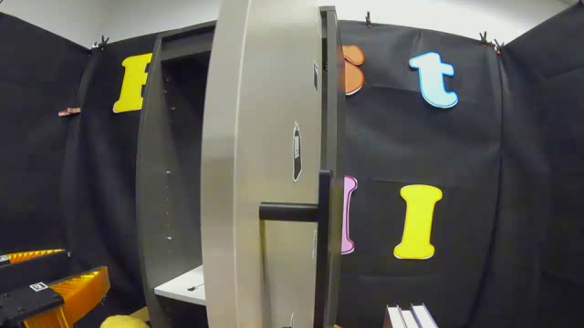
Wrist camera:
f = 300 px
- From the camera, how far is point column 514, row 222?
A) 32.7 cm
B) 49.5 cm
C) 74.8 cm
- C
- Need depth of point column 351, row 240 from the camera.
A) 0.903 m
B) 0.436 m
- A
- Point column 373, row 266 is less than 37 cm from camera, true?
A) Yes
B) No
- B
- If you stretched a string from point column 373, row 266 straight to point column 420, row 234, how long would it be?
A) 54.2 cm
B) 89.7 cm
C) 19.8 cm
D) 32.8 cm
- C
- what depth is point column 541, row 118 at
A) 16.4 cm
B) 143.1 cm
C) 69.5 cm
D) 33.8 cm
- C
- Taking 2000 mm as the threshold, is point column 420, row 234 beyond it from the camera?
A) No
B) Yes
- A
